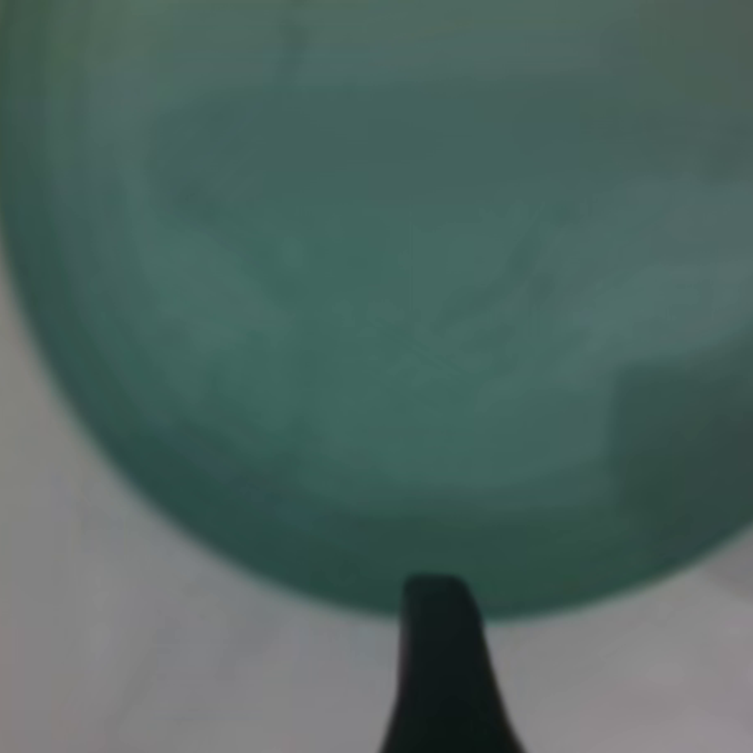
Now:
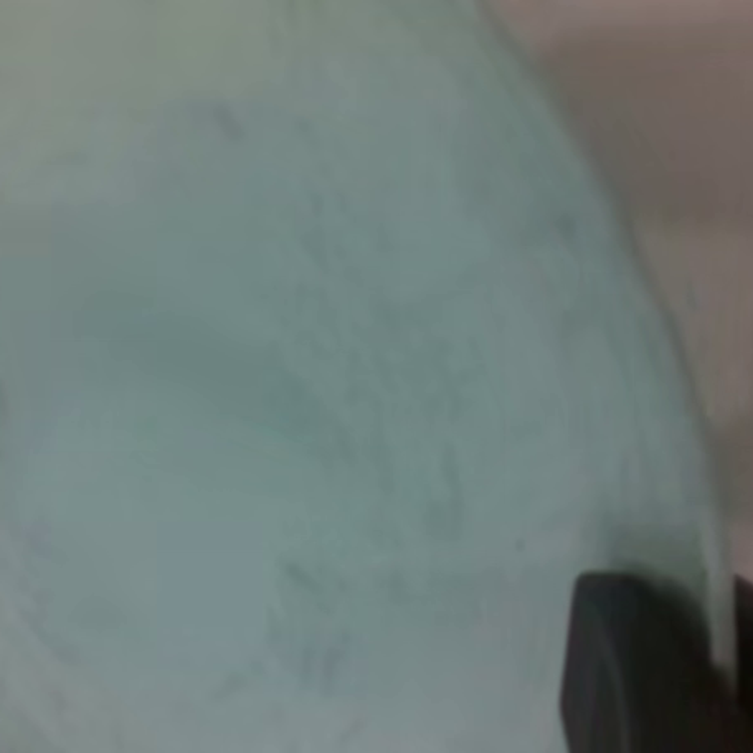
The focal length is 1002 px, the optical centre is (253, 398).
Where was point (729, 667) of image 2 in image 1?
on the gripper
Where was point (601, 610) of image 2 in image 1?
on the gripper
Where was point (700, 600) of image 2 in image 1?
on the gripper
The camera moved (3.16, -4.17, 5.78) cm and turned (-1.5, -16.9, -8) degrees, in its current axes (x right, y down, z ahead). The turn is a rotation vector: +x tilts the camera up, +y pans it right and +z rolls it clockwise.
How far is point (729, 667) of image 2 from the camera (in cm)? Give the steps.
Match in image 1: it moves with the camera, so can't triangulate
Depth ≈ 11.4 cm
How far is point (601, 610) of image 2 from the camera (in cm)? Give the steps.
Match in image 1: it moves with the camera, so can't triangulate
Depth ≈ 11.2 cm
